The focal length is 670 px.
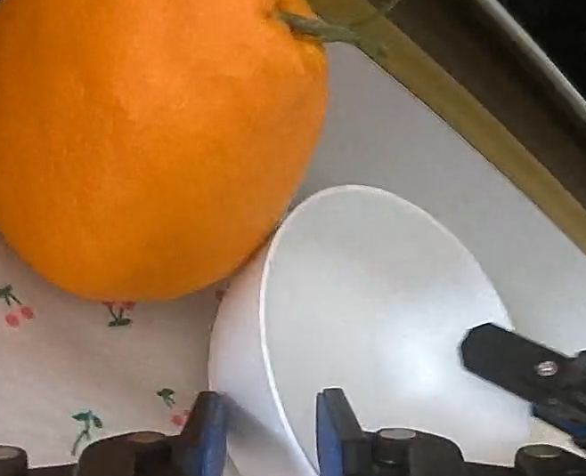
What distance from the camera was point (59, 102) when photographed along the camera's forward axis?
0.392ft

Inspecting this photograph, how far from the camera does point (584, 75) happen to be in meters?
0.162

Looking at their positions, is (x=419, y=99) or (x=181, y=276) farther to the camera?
(x=419, y=99)

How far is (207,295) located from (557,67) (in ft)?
0.378

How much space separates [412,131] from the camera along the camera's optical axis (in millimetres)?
230

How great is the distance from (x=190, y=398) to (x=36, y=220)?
6.4 centimetres

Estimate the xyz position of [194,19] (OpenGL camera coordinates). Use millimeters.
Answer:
(-18, 41, -119)

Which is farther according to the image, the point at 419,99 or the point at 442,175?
the point at 442,175

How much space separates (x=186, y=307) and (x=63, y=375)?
45 millimetres

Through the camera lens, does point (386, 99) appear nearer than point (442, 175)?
Yes

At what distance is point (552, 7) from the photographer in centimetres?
14.8

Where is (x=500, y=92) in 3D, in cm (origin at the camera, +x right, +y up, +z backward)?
(7.8, 5.4, -23.6)

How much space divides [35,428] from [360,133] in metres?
0.149

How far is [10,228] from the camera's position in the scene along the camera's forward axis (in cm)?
13.7

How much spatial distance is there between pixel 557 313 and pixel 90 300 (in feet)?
0.775

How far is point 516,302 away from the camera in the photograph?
0.982ft

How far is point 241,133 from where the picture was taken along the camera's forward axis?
126 millimetres

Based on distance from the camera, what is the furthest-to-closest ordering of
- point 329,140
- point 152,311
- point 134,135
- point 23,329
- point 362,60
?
point 329,140 → point 362,60 → point 152,311 → point 23,329 → point 134,135

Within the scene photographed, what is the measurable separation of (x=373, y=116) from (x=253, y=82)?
109 millimetres

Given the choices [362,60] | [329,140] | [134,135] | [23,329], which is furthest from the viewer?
[329,140]

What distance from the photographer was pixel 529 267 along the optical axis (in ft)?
0.925

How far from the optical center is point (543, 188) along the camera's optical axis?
0.815 feet

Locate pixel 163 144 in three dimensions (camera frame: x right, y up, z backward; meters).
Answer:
(-0.024, 0.017, -0.120)
